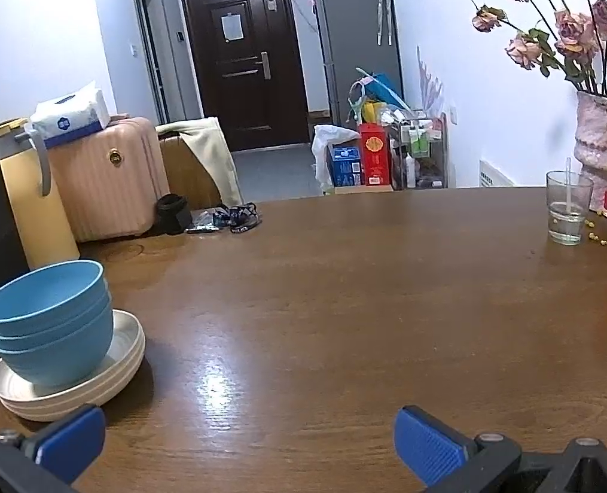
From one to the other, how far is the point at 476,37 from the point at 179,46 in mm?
3811

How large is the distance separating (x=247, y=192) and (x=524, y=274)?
10.730 feet

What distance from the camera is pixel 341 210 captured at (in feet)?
2.870

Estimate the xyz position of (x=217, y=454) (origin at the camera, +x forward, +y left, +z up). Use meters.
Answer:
(0.358, 0.074, -0.184)

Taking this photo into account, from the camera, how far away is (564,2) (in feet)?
2.199

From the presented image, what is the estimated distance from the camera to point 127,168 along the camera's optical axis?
0.809 metres

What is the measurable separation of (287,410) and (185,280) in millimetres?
339

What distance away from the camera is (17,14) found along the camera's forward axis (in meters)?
2.418

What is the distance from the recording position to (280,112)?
5050 millimetres

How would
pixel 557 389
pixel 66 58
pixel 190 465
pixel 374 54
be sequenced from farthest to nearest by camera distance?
pixel 374 54, pixel 66 58, pixel 557 389, pixel 190 465

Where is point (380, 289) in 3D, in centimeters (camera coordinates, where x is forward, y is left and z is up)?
(59.1, -10.3, -5.6)

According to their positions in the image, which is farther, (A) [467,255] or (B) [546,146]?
(B) [546,146]

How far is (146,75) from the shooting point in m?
3.448

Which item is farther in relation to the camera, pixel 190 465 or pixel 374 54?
pixel 374 54

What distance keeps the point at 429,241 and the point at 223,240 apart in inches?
14.35

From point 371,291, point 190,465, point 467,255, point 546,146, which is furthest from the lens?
point 546,146

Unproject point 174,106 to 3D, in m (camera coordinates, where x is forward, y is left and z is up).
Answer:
(4.348, 1.297, 1.487)

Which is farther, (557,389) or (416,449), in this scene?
(557,389)

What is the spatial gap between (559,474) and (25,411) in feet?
1.550

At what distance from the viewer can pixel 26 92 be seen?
8.749 ft

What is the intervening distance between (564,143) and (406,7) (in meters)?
1.987

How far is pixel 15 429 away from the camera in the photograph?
39.1 cm

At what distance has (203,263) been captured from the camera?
72.7 centimetres
